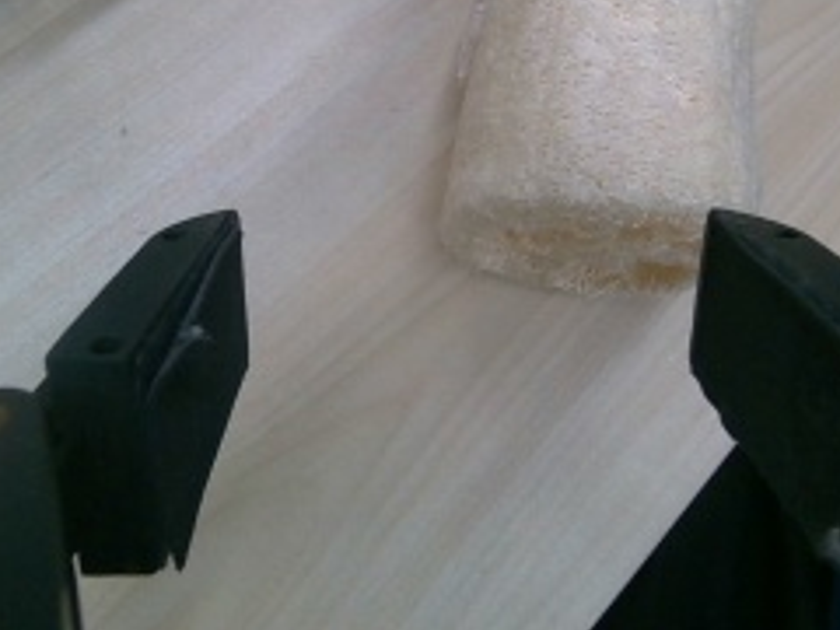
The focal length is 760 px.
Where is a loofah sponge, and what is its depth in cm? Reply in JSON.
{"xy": [607, 113], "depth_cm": 14.0}
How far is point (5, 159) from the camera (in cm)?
17.0
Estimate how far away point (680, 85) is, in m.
0.14
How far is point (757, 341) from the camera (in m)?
0.09
